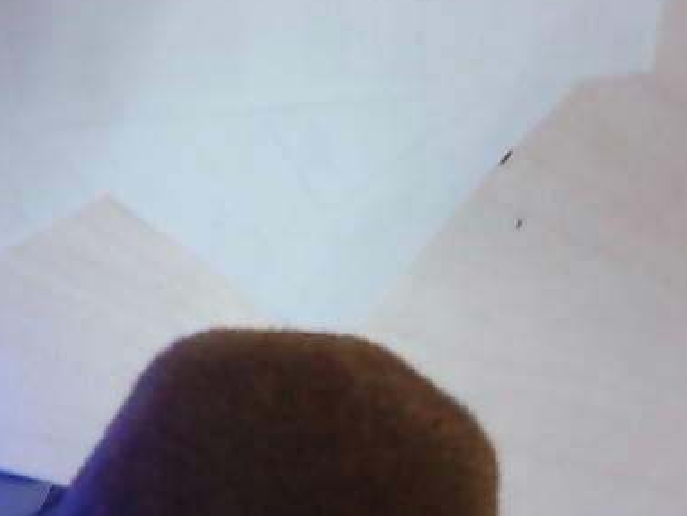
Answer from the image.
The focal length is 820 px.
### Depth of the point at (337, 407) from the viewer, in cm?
About 9.2 cm from the camera.

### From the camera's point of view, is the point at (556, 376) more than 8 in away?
yes

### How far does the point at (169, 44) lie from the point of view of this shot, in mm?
I'd say 216 mm.

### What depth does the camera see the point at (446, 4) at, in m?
I'd estimate 0.237 m.

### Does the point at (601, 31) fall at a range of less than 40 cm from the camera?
yes

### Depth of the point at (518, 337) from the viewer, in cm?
28.4 cm from the camera.

